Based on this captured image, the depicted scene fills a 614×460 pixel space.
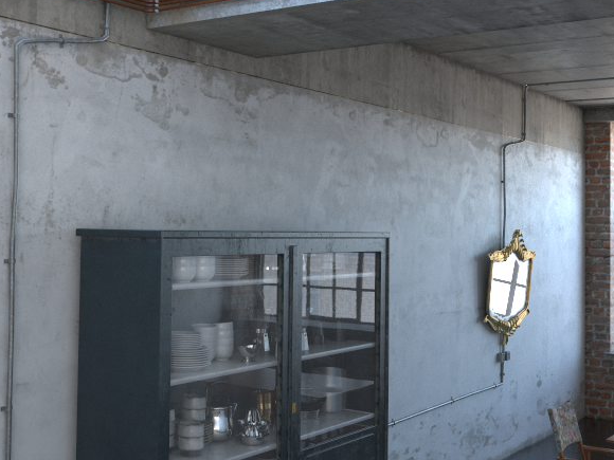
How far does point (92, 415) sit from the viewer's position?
183 inches

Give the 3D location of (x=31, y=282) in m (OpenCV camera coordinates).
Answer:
(-1.35, 0.26, 4.51)

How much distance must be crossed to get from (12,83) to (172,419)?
1802mm

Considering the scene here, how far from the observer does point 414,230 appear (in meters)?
8.12

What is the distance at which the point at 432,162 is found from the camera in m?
8.42

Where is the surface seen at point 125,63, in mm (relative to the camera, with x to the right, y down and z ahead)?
(-992, -910, 5042)

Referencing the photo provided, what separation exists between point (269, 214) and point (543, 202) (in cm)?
551

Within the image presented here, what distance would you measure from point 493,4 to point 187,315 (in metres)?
2.14

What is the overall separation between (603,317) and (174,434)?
28.6 ft

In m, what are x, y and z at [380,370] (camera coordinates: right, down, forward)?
(0.48, 0.93, 6.35)

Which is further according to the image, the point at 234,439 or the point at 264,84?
the point at 264,84

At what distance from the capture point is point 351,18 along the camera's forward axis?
195 inches

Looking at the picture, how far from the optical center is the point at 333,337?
587 cm

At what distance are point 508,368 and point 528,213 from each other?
1.72 meters

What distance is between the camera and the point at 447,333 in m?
8.71

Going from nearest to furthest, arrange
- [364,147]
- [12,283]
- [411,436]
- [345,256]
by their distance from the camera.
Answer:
[12,283] < [345,256] < [364,147] < [411,436]

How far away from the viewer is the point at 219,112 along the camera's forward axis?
19.0 ft

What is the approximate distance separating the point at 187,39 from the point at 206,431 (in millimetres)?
2274

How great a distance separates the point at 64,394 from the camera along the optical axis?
15.4ft

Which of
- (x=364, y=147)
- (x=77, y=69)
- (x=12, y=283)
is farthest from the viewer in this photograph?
(x=364, y=147)

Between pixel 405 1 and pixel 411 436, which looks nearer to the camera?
pixel 405 1

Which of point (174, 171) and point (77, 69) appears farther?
point (174, 171)

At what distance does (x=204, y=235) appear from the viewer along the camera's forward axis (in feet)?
15.4
